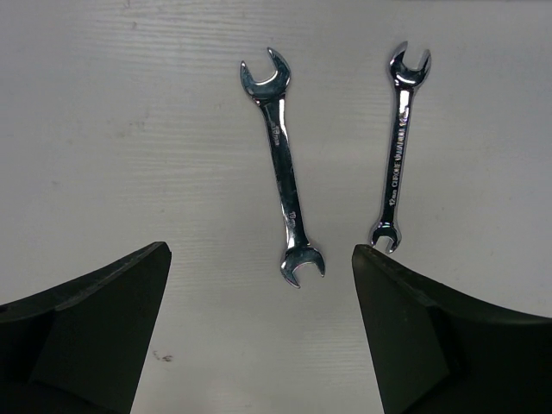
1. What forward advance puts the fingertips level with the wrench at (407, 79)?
The forward offset of the wrench at (407, 79) from the gripper's fingertips along the approach axis is 13.4 cm.
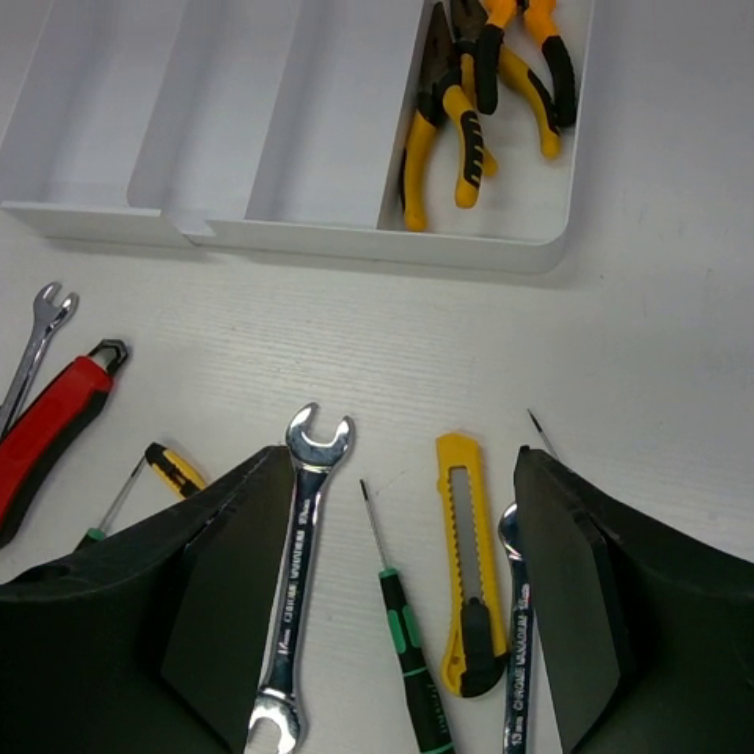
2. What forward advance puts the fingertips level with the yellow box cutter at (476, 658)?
The forward offset of the yellow box cutter at (476, 658) from the gripper's fingertips along the approach axis is 0.8 cm.
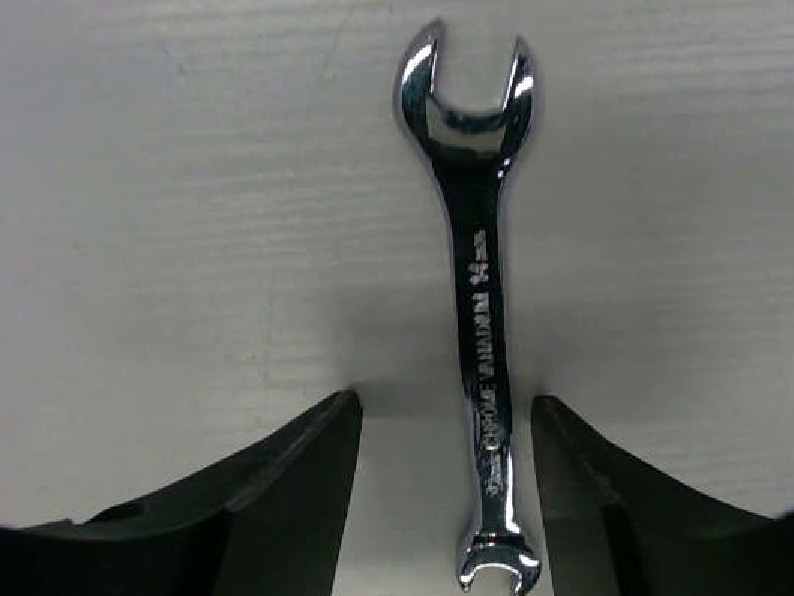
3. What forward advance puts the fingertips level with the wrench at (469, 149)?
The forward offset of the wrench at (469, 149) from the gripper's fingertips along the approach axis is 2.7 cm.
